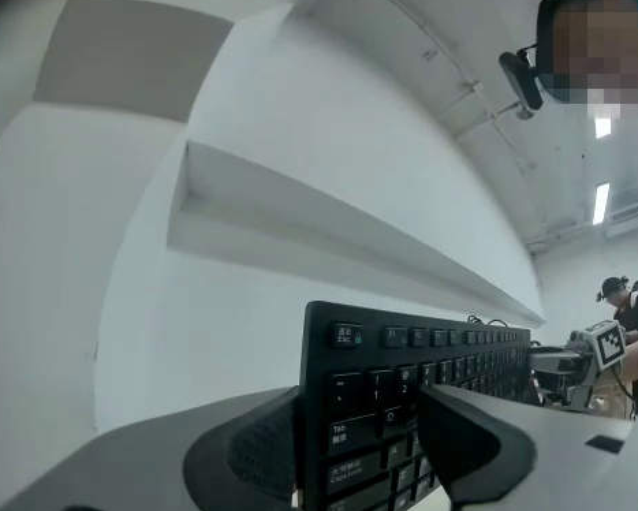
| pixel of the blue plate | not found |
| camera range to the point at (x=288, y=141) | 46.9 centimetres |
